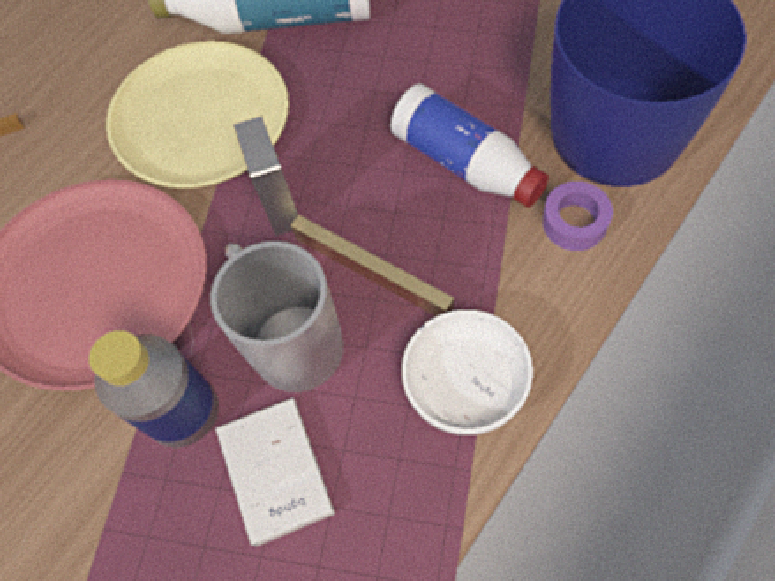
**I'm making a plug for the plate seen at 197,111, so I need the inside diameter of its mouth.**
5.8 in

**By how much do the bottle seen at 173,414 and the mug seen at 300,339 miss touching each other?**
1.2 in

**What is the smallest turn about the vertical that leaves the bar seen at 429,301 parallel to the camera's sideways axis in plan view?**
33 deg

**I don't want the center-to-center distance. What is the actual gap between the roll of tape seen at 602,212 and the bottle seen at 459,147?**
0.3 in

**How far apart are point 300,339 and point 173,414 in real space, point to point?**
3.9 in

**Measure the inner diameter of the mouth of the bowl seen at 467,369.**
3.3 in

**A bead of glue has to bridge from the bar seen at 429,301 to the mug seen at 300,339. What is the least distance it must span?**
1.6 in

